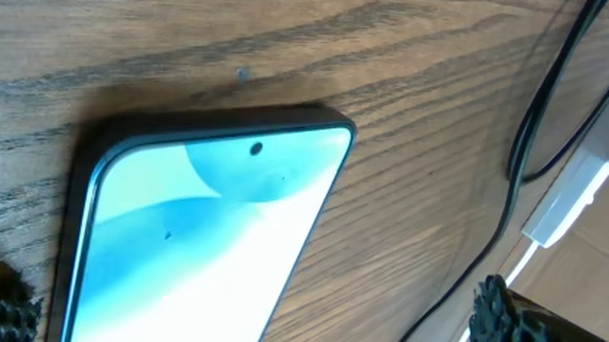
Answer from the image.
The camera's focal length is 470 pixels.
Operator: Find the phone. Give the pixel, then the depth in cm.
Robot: x=198, y=257, 11.3 cm
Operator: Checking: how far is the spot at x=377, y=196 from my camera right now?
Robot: The depth is 19.0 cm.
